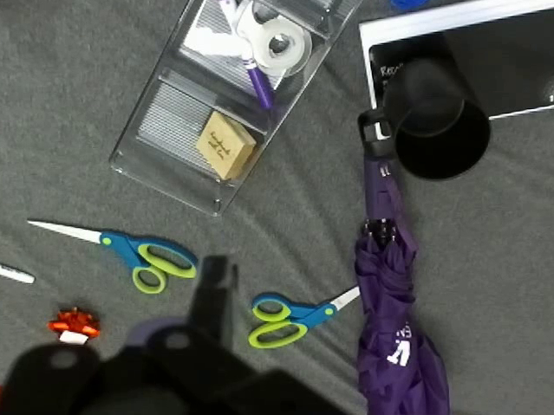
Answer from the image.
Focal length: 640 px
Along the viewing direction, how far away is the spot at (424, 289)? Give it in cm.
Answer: In this image, the depth of the spot at (424, 289) is roughly 80 cm.
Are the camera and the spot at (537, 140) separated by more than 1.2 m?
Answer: No
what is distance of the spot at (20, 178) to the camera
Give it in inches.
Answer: In camera coordinates, the spot at (20, 178) has a depth of 29 in.
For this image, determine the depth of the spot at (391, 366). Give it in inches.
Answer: Measured from the camera, the spot at (391, 366) is 31 in away.
